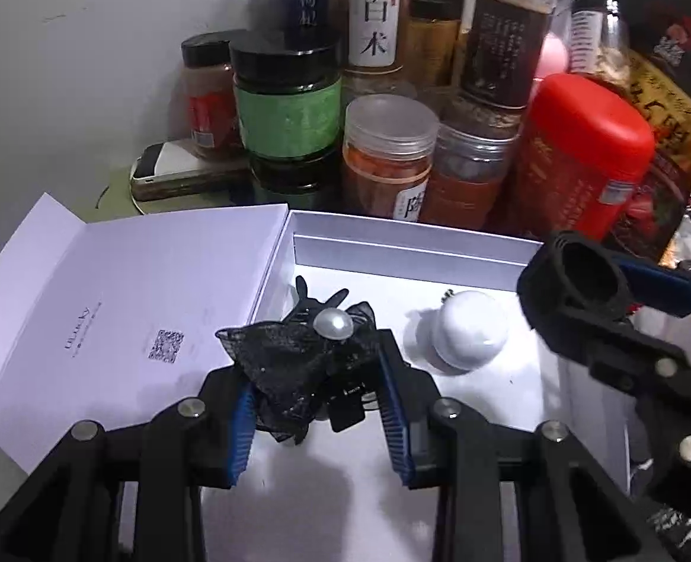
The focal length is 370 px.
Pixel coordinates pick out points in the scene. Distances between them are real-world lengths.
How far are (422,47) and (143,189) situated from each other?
0.919 ft

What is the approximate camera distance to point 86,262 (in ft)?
0.805

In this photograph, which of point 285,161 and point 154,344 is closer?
point 154,344

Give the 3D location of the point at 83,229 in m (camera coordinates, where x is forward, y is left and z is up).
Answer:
(0.281, 0.251, 0.043)

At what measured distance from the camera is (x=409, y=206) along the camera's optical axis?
0.772ft

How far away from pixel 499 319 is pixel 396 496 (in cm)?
12.6

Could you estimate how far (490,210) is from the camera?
27.8cm

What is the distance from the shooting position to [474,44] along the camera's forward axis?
18.4 cm

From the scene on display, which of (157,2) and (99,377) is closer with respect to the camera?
(99,377)

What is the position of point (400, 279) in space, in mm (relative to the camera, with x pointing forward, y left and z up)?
(276, -42, 1)

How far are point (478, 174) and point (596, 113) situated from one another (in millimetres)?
97

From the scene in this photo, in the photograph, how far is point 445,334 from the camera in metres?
0.217

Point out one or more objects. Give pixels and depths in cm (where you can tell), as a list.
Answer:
- phone (172, 172): 29.6 cm
- black clip (317, 299)
- open white box (409, 249): 25.2 cm
- pearl (333, 324): 10.2 cm

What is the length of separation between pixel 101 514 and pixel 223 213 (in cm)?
22.1

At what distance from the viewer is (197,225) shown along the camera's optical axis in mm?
239

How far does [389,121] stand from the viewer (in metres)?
0.203

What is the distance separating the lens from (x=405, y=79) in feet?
0.810

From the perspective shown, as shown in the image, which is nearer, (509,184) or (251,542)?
(251,542)
